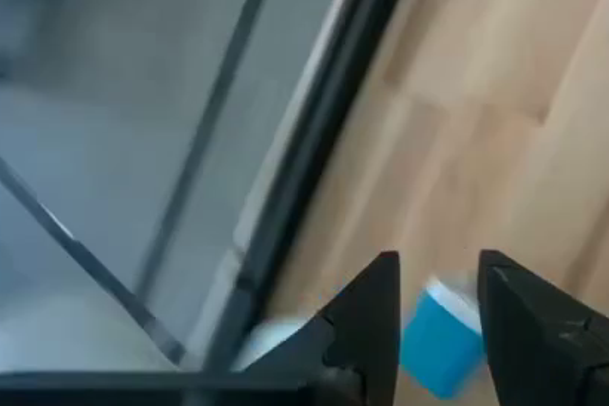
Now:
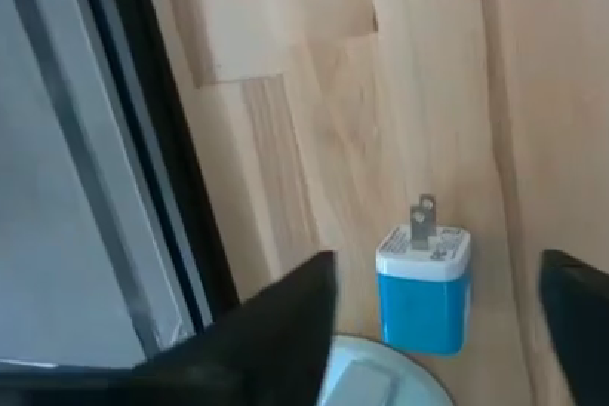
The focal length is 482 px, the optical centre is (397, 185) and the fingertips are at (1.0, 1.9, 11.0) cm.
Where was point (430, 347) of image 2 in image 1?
[425, 379]
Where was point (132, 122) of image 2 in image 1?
[324, 77]
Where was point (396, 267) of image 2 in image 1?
[444, 295]
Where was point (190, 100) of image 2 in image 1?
[372, 87]
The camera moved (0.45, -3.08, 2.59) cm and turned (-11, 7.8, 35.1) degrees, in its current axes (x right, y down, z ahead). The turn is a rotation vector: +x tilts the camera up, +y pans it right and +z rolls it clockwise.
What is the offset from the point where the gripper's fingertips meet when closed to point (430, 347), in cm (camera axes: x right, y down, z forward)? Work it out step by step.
Same point in image 1: (425, 379)
Lens distortion: small
Without the rotation = (425, 379) rotated by (11, -7.8, -35.1) degrees = (437, 253)
Disparity in y = 253 - 347 = -94 px
Pixels from centre = 253 - 185 = 68 px
Depth = (focal length × move down - pixels from centre × move ahead) / disparity = (482 × (-3.08) - 68 × 2.59) / (-94) = (-1484.56 - 176.12) / (-94) = -1660.68 / (-94) = 17.7 cm
Right of the camera = (x - centre x) × depth / focal length = (430 - 397) × 17.7 / 482 = 1.2 cm
Down from the camera = (y - centre y) × depth / focal length = (347 - 185) × 17.7 / 482 = 5.9 cm
From the fingertips = (right, down, depth) - fingertips = (1.2, 5.9, 17.7) - (1.0, 1.9, 11.0) = (0.2, 4.0, 6.7) cm
Would the fingertips close on that exact spot? no
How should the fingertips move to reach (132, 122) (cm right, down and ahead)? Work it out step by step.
Same point in image 1: (324, 77)
Lens distortion: small
Without the rotation = (324, 77) rotated by (11, -7.8, -35.1) degrees = (170, 64)
Disparity in y = 64 - 122 = -58 px
Pixels from centre = 64 - 185 = -121 px
Depth = (focal length × move down - pixels from centre × move ahead) / disparity = (482 × (-3.08) - (-121) × 2.59) / (-58) = (-1484.56 - (-313.39)) / (-58) = -1171.17 / (-58) = 20.2 cm
Right of the camera = (x - centre x) × depth / focal length = (132 - 397) × 20.2 / 482 = -11.1 cm
Down from the camera = (y - centre y) × depth / focal length = (122 - 185) × 20.2 / 482 = -2.6 cm
From the fingertips = (right, down, depth) - fingertips = (-11.1, -2.6, 20.2) - (1.0, 1.9, 11.0) = (-12.1, -4.5, 9.2) cm
Would the fingertips close on that exact spot? no
